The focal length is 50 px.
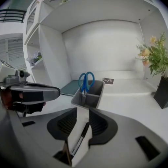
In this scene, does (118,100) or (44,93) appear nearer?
(44,93)

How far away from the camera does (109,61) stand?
0.348m

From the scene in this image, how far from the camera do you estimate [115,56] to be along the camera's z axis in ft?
1.044

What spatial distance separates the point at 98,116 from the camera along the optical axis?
7.0 cm

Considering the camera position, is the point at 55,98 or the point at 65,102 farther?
the point at 65,102

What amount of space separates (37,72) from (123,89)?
0.708 meters

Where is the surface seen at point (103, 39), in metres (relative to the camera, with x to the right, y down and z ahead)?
(0.149, -0.337, 0.287)

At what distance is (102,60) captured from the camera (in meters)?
0.364

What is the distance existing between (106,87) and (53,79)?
0.337 m

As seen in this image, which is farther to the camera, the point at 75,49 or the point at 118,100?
the point at 75,49

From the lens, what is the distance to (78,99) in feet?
0.597

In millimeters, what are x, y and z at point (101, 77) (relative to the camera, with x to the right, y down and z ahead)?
(149, -57, 405)

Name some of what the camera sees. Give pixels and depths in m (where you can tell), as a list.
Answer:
- scissors (85,81): 0.181 m
- small dark card (108,80): 0.340 m
- holder (88,93): 0.174 m
- black pen (81,136)

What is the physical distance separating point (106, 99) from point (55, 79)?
33.3 cm

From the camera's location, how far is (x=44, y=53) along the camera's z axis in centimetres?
22.1

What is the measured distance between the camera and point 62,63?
379mm

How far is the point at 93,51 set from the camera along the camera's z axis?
0.352 meters

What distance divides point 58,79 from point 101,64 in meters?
0.359
